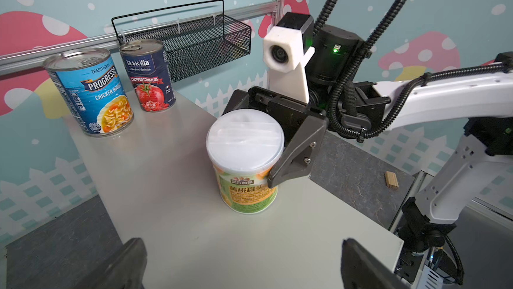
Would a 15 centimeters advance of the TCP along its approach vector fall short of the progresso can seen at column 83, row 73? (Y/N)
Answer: Y
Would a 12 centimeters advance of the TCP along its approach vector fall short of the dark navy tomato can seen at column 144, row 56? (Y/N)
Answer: Y
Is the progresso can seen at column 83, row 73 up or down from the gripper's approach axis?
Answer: In the end effector's frame, the vertical direction toward the progresso can seen at column 83, row 73 is up.
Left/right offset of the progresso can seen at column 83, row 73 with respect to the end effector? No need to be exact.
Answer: Roughly 22 centimeters to the left for the progresso can seen at column 83, row 73.
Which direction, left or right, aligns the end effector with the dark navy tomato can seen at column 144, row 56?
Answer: Left, I think.
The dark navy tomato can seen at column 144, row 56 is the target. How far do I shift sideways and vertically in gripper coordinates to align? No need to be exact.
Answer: To center the dark navy tomato can seen at column 144, row 56 on the tool axis, the gripper moves 16 centimeters to the left and 5 centimeters up.
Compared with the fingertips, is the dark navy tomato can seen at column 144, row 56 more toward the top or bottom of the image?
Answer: The dark navy tomato can seen at column 144, row 56 is closer to the top edge than the fingertips.
